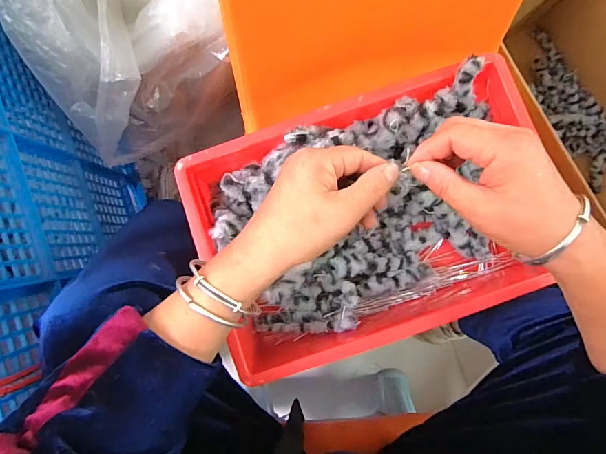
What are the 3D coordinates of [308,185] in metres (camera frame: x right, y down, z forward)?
(0.004, -0.029, 0.280)

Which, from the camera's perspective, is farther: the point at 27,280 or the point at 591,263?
the point at 27,280

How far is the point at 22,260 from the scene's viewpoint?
42.4 centimetres

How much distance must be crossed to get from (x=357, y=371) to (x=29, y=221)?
62.9cm

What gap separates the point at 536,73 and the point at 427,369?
0.630 meters

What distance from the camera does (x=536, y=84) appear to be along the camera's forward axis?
2.589ft

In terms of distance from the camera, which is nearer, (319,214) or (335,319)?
(319,214)

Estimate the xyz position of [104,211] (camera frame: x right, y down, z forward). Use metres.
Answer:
(-0.316, -0.025, 0.635)

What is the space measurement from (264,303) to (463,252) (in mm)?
240

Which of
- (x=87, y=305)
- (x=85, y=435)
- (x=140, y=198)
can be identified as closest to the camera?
(x=85, y=435)

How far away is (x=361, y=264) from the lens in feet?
1.475

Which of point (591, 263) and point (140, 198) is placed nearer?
point (591, 263)

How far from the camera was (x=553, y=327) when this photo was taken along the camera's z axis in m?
0.425

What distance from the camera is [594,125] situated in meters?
0.781

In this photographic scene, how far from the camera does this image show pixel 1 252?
40.0 cm

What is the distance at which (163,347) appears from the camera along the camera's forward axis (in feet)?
0.920

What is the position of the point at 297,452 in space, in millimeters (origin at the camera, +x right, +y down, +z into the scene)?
(-6, 264, 466)

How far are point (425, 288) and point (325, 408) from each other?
0.478 metres

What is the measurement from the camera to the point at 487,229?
281mm

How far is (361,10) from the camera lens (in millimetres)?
408

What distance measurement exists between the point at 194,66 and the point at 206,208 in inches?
8.71

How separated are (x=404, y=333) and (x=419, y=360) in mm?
480

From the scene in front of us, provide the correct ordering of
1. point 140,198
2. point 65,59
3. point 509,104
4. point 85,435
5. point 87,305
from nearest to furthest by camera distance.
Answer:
1. point 85,435
2. point 87,305
3. point 509,104
4. point 65,59
5. point 140,198
